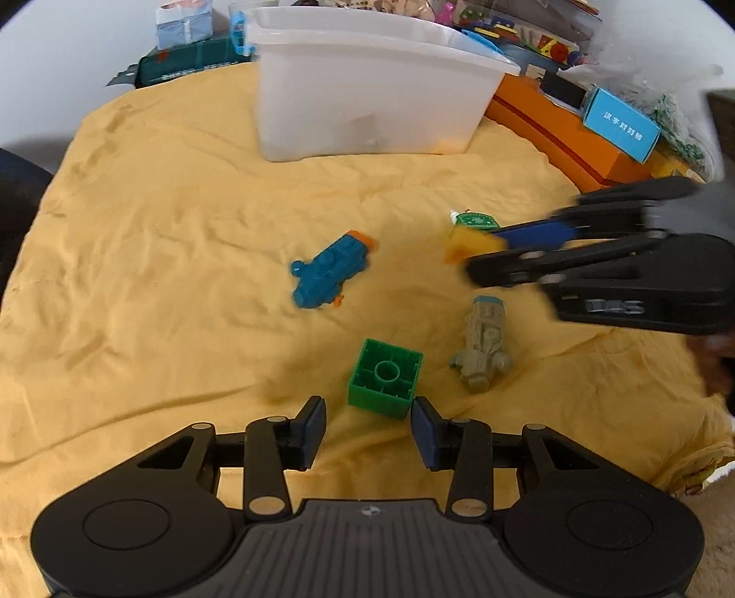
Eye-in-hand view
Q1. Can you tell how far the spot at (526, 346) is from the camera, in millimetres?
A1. About 217 millimetres

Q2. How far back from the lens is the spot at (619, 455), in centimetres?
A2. About 17.4 centimetres

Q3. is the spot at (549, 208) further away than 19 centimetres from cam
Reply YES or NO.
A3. YES

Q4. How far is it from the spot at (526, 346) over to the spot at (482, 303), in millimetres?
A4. About 44 millimetres

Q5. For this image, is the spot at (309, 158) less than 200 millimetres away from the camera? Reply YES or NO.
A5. NO

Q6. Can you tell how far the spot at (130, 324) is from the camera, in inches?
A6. About 6.9 inches

